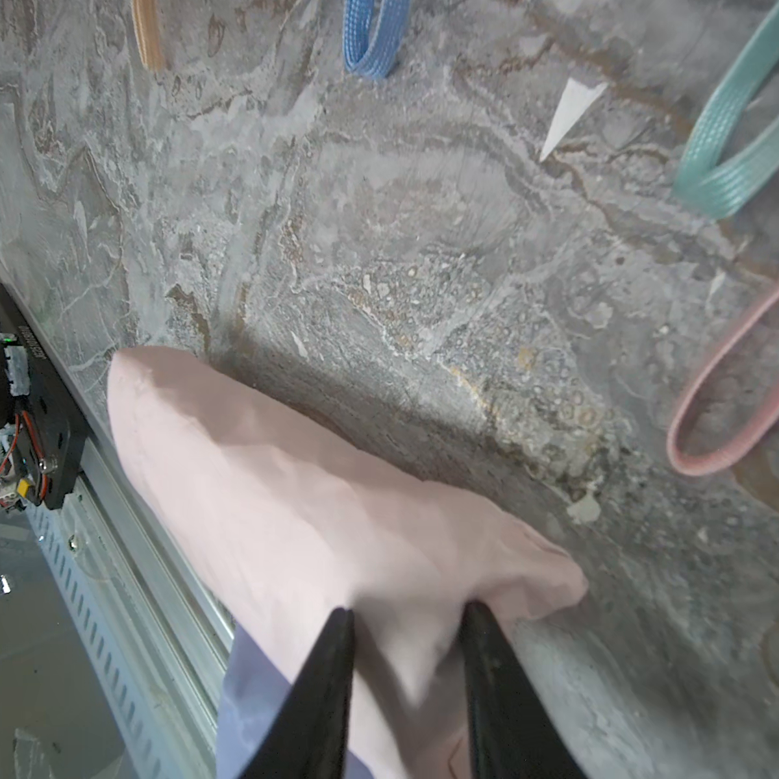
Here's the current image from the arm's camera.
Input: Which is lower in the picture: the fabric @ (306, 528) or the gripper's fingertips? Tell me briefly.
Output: In the picture, the gripper's fingertips appear lower than the fabric @ (306, 528).
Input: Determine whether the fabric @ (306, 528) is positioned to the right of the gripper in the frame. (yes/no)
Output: No
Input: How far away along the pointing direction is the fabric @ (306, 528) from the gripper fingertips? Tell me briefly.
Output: The along-axis distance from the fingertips to the fabric @ (306, 528) works out to 1.6 centimeters.
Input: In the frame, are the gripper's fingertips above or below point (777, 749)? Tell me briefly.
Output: In the frame, the gripper's fingertips are above point (777, 749).
